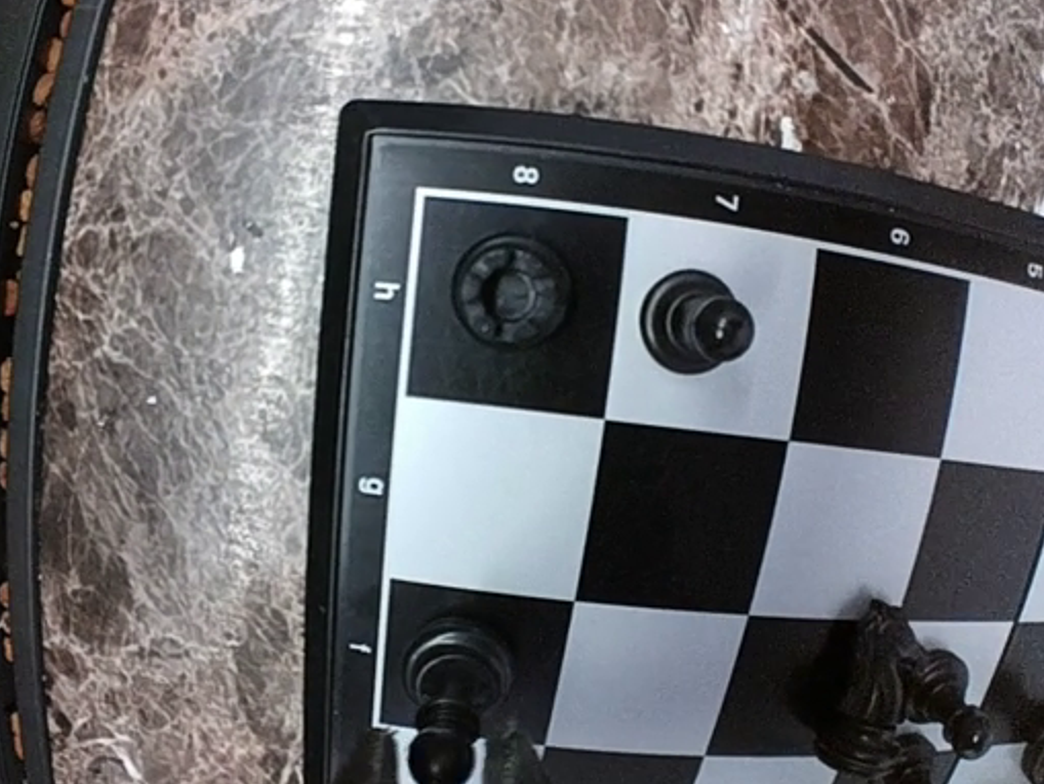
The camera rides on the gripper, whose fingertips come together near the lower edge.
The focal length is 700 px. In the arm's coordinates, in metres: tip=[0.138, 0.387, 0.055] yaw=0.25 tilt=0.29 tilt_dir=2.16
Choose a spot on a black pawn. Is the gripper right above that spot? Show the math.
Black pawn: pixel (938, 680)
Where the gripper would land: (441, 757)
Gap right in the picture ≈ 0.091 m
Gap up in the picture ≈ -0.003 m
Picture right, in the arm's axes = (cos(yaw), sin(yaw)) = (cos(0.25), sin(0.25)) = (0.969, 0.247)
Picture up, in the arm's axes = (-sin(yaw), cos(yaw)) = (-0.247, 0.969)
Move = gap right × picture right + gap up × picture up = 0.091 × (0.969, 0.247) + (-0.003) × (-0.247, 0.969) = (0.089, 0.020) m
Target = tip + move = (0.138, 0.387) + (0.089, 0.020) = (0.227, 0.407) m
Distance to move = √(0.089² + 0.020²) = 0.091 m
Lined up (within 0.02 m)? 0.091 ≥ 0.02, so no
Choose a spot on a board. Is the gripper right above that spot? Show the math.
Board: pixel (673, 542)
Where the gripper would land: (441, 757)
Gap right in the picture ≈ 0.036 m
Gap up in the picture ≈ 0.025 m
Picture right, in the arm's axes = (cos(yaw), sin(yaw)) = (cos(0.25), sin(0.25)) = (0.969, 0.247)
Picture up, in the arm's axes = (-sin(yaw), cos(yaw)) = (-0.247, 0.969)
Move = gap right × picture right + gap up × picture up = 0.036 × (0.969, 0.247) + 0.025 × (-0.247, 0.969) = (0.029, 0.033) m
Target = tip + move = (0.138, 0.387) + (0.029, 0.033) = (0.167, 0.420) m
Distance to move = √(0.029² + 0.033²) = 0.044 m
Lined up (within 0.02 m)? 0.044 ≥ 0.02, so no
